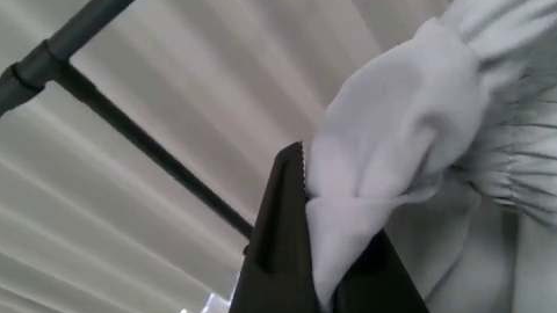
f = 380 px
Can you see whether point (x=351, y=60) or point (x=149, y=295) is farther from the camera? Point (x=149, y=295).
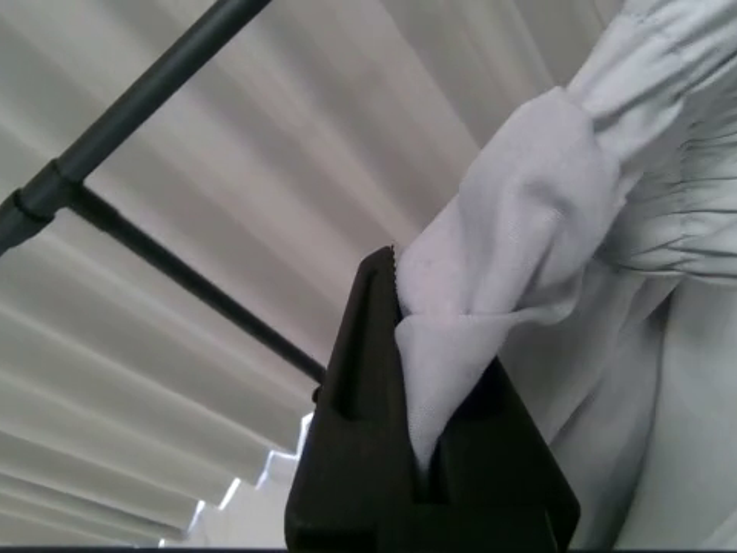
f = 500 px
Can you see whether point (x=576, y=48) or point (x=343, y=241) is farther from the camera? Point (x=343, y=241).
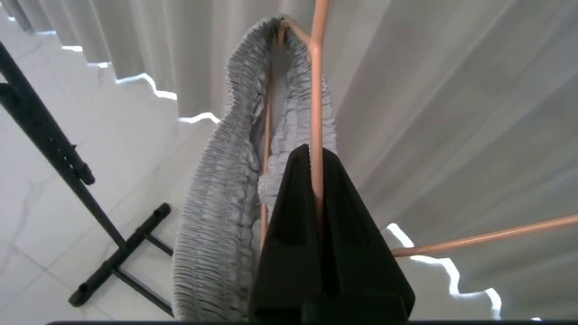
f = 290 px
Can you see whether point (x=511, y=202) or point (x=141, y=13) is farther from the camera? Point (x=141, y=13).
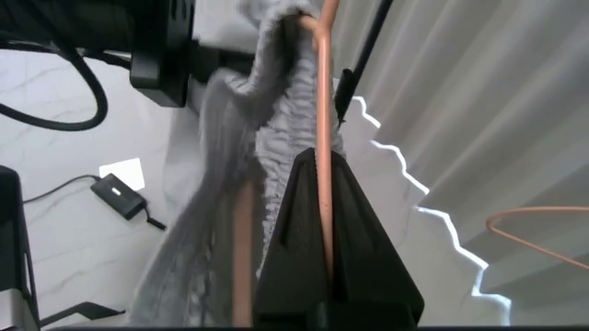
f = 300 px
Can you see whether point (x=36, y=246) or point (x=120, y=97) is farther from the camera? Point (x=120, y=97).
